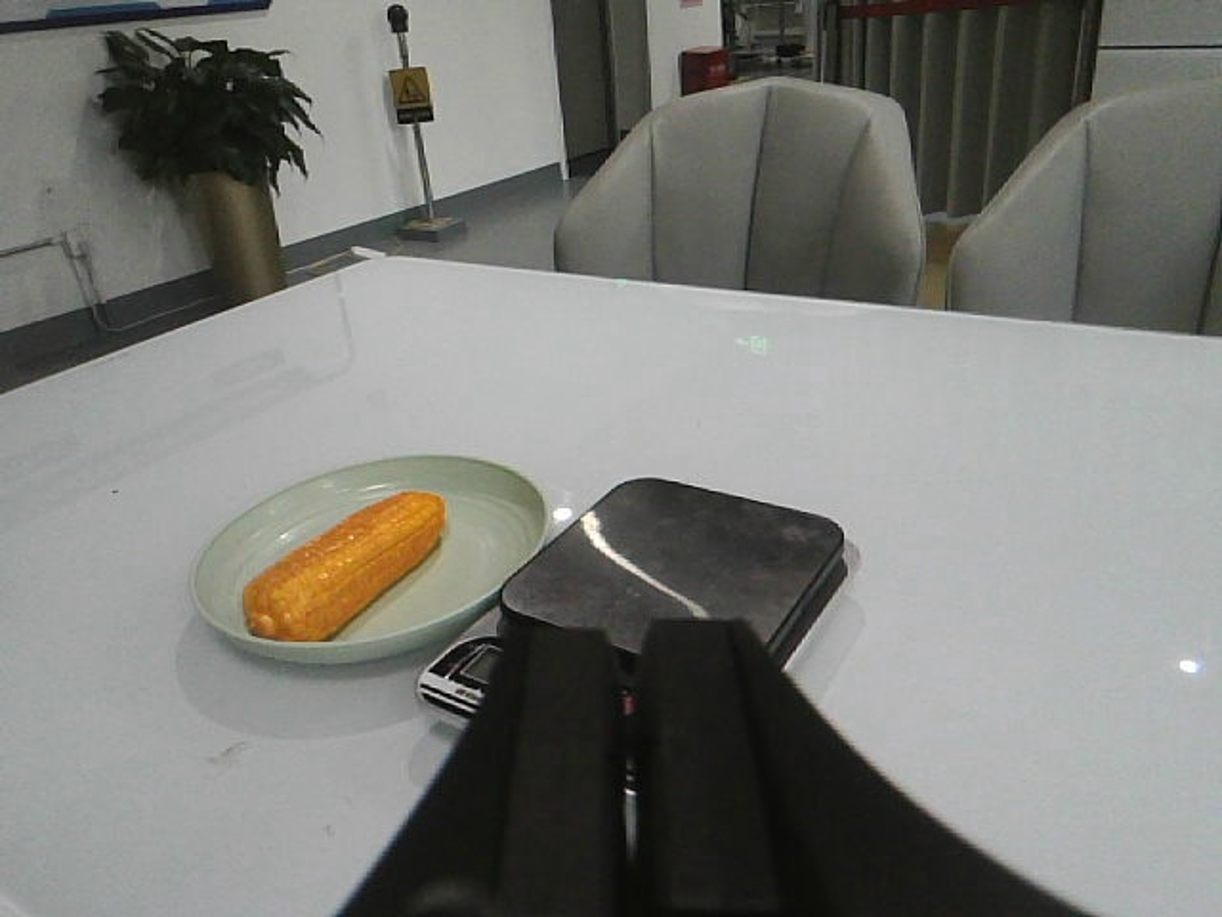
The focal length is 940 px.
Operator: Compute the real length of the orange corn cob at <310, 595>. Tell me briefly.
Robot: 12.8 centimetres end to end.
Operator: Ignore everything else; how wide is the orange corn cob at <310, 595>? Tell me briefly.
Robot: 4.3 centimetres wide.
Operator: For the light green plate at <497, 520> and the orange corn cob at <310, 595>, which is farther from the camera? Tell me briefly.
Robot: the light green plate
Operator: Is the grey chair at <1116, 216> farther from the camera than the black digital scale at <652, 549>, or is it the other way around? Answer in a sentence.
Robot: That would be the grey chair.
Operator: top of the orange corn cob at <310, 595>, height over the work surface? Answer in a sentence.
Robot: It reaches 4.6 centimetres.
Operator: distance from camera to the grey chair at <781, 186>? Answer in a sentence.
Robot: It's roughly 121.2 centimetres from the lens.
